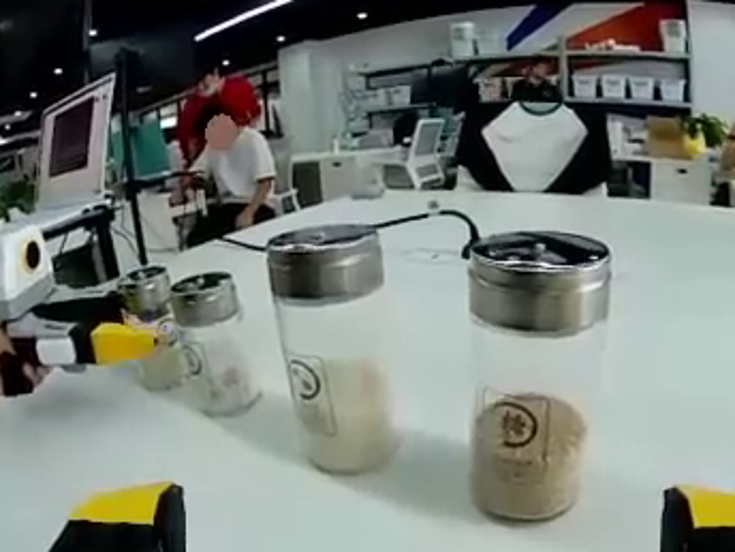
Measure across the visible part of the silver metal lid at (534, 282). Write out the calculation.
Actual size ≈ 4.8 cm
Edge pixels: (471, 282), (607, 282)
Size in pixels = 607 − 471 = 136 px
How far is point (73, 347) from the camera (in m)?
0.246
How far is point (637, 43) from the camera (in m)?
4.081
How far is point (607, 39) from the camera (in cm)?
422.2
